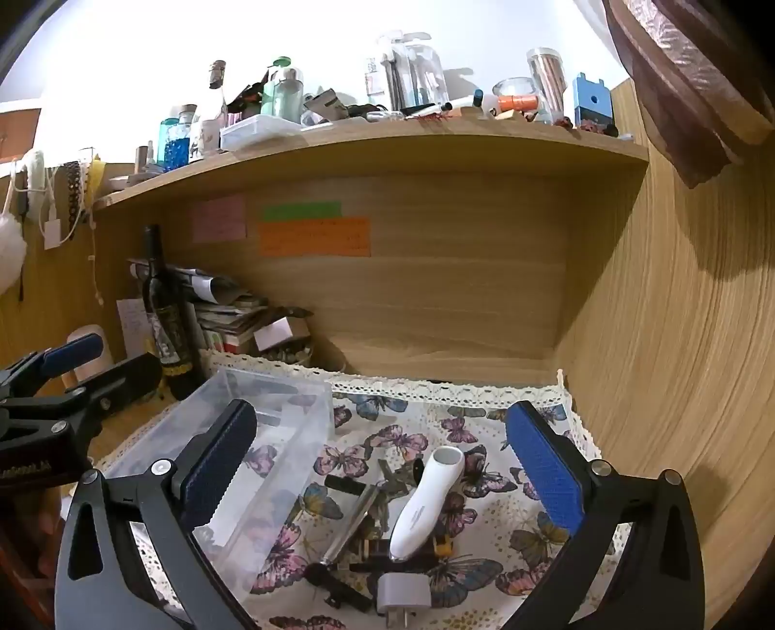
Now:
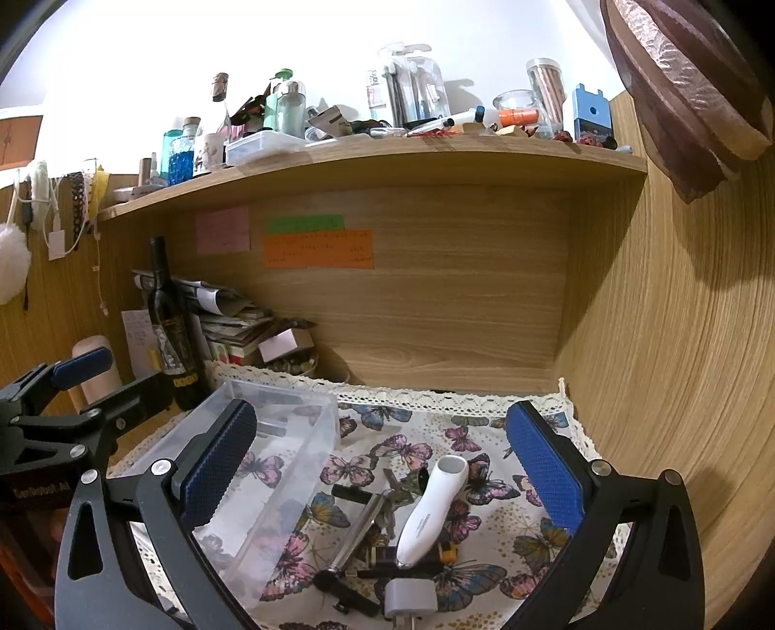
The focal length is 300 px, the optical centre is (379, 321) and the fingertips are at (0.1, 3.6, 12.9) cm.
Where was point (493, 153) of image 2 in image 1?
[492, 137]
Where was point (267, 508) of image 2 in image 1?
[258, 497]
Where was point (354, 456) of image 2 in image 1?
[348, 446]
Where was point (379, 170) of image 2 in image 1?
[375, 155]
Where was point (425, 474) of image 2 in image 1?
[420, 465]
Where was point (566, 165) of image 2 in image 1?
[566, 151]
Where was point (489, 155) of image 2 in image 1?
[487, 139]
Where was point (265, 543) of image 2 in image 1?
[257, 533]
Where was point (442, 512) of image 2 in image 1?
[437, 504]
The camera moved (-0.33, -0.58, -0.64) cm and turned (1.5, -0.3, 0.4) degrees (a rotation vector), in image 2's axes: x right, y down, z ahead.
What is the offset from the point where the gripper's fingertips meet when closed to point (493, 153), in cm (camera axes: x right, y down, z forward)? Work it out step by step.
Same point in image 1: (492, 137)
Lens distortion: too large to triangulate
Depth ~ 21.0 cm
Right of the camera ~ 9.6 cm
Down from the camera ~ -14.1 cm
From the fingertips = (right, down, depth) - fingertips = (9.6, -14.1, 21.0) - (0.1, 3.6, 12.9) = (9.5, -17.7, 8.1) cm
If I closed now, would that point be between the fingertips? no
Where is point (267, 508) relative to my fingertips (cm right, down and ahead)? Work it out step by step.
Same point in image 1: (258, 497)
Lens distortion: too large to triangulate
Depth ~ 18.7 cm
Right of the camera ~ -8.7 cm
Down from the camera ~ 14.4 cm
From the fingertips = (right, down, depth) - fingertips = (-8.7, 14.4, 18.7) - (0.1, 3.6, 12.9) = (-8.8, 10.8, 5.8) cm
If I closed now, would that point be between the fingertips? no
